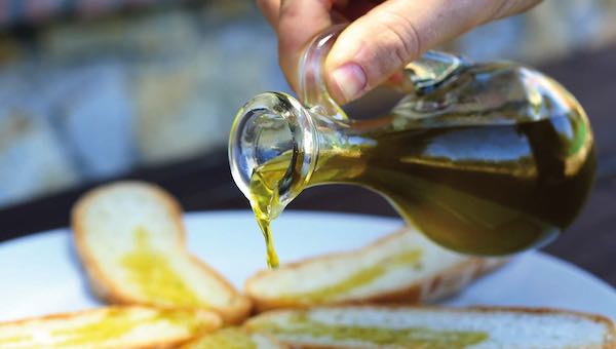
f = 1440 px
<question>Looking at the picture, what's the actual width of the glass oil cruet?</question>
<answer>6.2 cm</answer>
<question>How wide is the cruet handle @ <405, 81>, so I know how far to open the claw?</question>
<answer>3.2 cm</answer>
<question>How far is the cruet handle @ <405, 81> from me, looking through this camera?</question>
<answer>51.8 cm</answer>
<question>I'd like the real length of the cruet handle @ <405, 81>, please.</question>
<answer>5.8 cm</answer>
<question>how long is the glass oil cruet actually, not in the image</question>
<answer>12.5 cm</answer>
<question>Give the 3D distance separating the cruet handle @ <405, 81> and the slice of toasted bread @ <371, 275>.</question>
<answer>10.4 cm</answer>
